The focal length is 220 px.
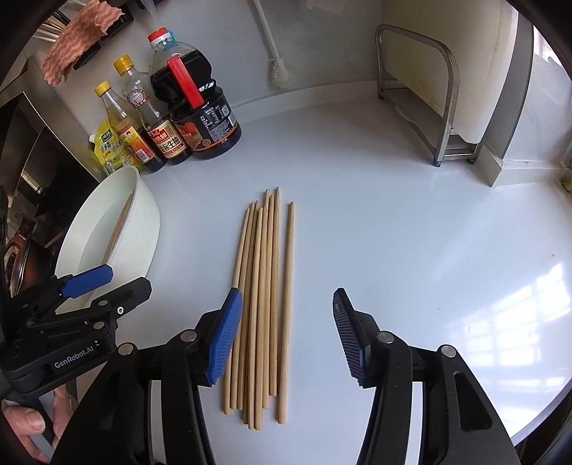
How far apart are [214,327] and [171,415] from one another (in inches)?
1.75

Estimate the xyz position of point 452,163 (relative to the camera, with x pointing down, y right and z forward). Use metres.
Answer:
(-0.115, 0.236, 0.233)

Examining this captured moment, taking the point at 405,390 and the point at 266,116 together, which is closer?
the point at 405,390

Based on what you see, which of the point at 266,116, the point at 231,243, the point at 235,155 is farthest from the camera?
the point at 266,116

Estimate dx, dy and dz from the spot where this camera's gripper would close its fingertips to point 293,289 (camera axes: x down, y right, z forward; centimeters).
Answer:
(0.9, 0.5, 8.3)

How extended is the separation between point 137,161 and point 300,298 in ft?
1.564

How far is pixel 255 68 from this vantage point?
0.997ft

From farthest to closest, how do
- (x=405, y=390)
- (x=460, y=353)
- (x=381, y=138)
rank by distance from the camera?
(x=381, y=138) → (x=460, y=353) → (x=405, y=390)

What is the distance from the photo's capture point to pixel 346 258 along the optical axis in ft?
0.700

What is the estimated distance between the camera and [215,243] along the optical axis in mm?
263

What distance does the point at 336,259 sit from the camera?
0.709 ft

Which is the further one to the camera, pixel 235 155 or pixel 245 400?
pixel 235 155

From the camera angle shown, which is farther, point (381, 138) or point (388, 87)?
point (388, 87)

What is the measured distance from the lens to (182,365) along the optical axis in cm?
6.0

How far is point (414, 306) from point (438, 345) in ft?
0.153

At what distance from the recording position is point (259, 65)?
0.980ft

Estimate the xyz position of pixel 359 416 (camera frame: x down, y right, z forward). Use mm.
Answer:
(150, 63, 140)

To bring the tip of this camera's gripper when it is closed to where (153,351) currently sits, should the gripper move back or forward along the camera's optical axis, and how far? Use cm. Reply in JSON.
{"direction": "back", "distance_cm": 6.0}

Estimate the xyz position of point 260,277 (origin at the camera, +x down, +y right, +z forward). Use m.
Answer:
(0.033, -0.027, 0.218)

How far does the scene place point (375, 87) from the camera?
1.065 feet

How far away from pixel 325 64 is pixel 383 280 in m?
0.377

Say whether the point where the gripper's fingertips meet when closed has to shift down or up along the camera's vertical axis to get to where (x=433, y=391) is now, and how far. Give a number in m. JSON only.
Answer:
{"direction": "down", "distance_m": 0.016}

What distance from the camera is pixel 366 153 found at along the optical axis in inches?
10.82

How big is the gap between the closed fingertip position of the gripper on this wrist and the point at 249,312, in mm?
93

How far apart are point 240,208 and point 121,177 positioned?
27.3cm

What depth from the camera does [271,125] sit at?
1.195ft

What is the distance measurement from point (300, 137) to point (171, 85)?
0.230 meters
